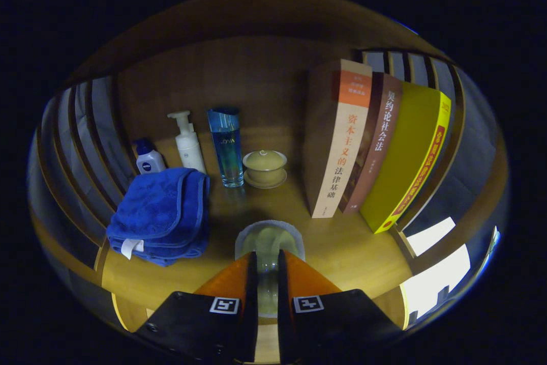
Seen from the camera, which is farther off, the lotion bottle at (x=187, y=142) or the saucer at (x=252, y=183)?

the saucer

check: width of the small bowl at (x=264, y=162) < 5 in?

yes

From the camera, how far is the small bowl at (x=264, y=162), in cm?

about 31.0 cm

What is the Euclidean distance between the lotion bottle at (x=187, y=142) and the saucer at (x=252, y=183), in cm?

about 16.6 cm

